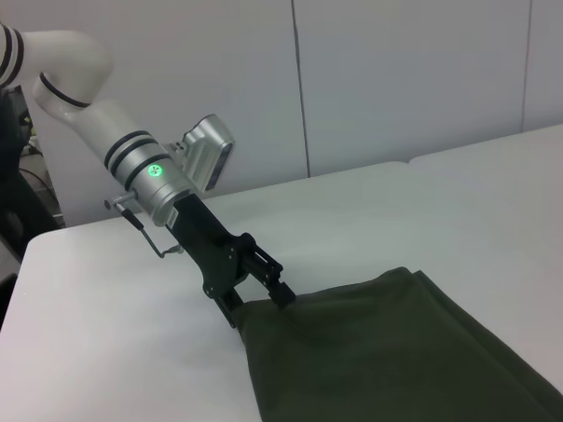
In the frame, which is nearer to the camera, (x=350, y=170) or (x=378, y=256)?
(x=378, y=256)

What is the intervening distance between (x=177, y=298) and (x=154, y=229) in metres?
0.21

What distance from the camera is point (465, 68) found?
93.1 cm

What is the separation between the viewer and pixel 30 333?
25.22 inches

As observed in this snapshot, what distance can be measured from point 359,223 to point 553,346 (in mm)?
320

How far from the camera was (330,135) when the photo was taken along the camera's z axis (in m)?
0.94

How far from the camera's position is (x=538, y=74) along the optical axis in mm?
960

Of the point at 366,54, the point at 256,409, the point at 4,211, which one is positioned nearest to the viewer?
the point at 256,409

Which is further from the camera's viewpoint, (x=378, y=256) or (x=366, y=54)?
(x=366, y=54)

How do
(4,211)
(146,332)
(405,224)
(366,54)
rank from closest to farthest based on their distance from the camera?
(146,332) < (405,224) < (366,54) < (4,211)

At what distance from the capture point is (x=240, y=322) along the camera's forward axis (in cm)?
55.9

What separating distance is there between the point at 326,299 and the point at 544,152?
50.8 centimetres

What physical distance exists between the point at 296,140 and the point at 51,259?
0.42 metres

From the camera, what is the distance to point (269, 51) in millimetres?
858

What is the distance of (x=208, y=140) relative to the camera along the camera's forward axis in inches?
22.78

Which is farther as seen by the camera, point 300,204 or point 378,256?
point 300,204

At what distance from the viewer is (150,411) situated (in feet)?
1.64

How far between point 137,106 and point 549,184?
23.90 inches

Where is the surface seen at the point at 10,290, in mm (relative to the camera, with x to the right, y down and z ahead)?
(-360, 106, 762)

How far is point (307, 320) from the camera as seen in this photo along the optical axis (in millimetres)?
551

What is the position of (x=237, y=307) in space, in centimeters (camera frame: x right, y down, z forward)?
(-4.5, 9.8, 57.1)

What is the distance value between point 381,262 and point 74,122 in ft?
1.22

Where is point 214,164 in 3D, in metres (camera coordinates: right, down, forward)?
(-0.070, -0.049, 0.590)
